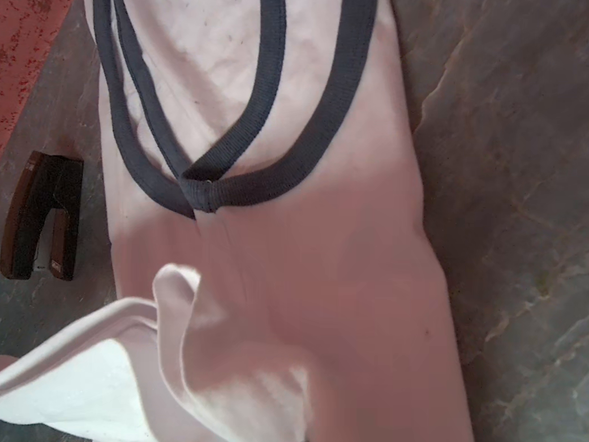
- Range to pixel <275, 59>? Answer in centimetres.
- 20.9cm.
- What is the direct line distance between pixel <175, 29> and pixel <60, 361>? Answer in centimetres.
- 19.7cm.
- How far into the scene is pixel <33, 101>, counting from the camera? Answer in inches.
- 15.9in.
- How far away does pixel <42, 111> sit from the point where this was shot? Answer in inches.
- 15.4in.
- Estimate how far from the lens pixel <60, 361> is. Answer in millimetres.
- 182mm.
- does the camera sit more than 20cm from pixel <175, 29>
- Yes.
